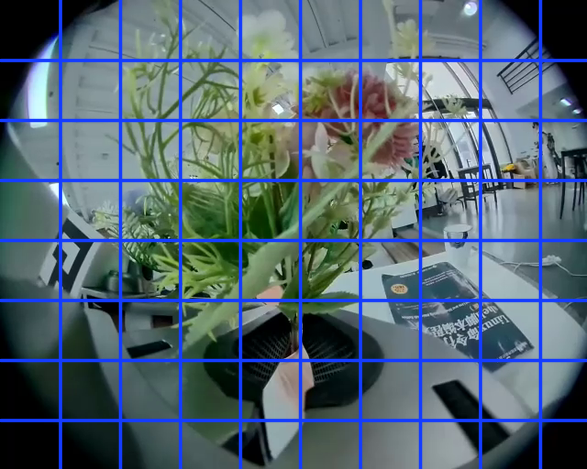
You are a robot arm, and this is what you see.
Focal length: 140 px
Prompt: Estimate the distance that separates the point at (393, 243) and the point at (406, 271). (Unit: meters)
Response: 2.39 m

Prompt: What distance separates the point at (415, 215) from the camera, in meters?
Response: 2.15 m

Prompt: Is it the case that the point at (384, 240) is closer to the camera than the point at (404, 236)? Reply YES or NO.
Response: NO

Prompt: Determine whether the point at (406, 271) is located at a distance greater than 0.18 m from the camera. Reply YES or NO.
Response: YES

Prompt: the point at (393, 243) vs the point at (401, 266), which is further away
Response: the point at (393, 243)

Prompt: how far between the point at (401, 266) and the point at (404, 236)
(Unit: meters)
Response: 2.45 m

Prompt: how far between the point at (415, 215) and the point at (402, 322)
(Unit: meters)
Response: 2.98 m

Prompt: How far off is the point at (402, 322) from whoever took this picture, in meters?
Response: 0.15 m

